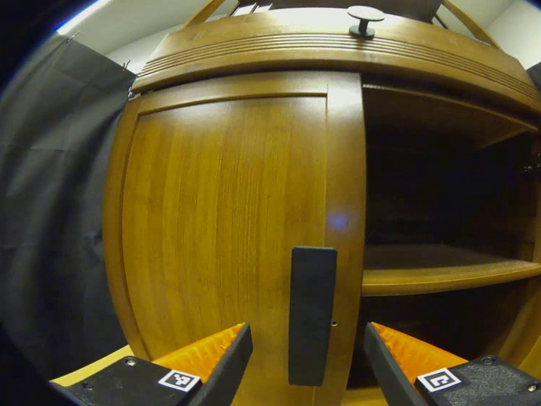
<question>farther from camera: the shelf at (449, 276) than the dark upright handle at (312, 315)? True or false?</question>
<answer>true</answer>
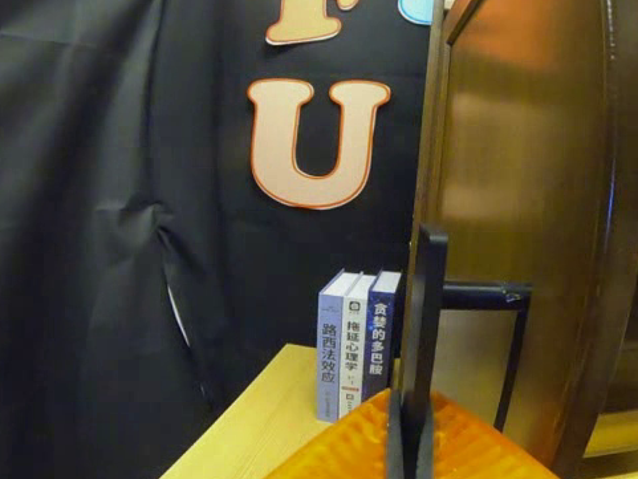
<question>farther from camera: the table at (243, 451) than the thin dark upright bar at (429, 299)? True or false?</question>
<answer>true</answer>
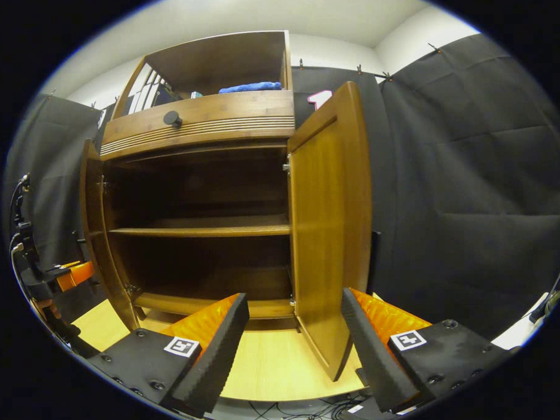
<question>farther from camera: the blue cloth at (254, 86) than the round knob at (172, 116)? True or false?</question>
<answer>true</answer>
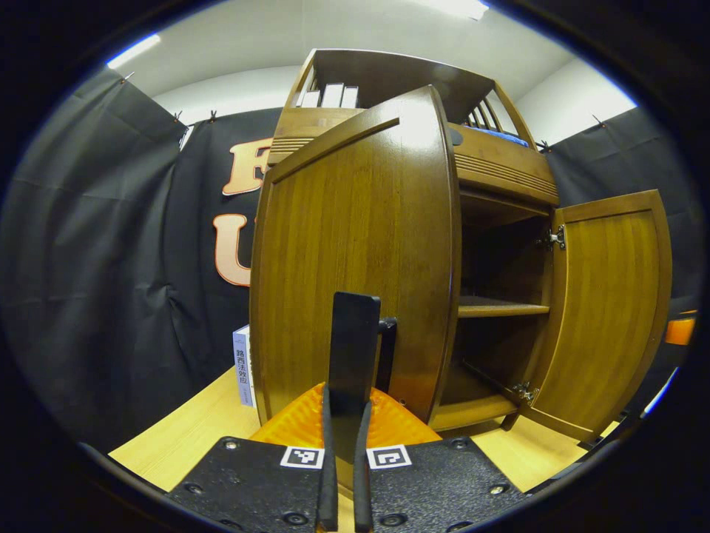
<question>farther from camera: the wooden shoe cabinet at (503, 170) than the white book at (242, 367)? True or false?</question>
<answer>false</answer>
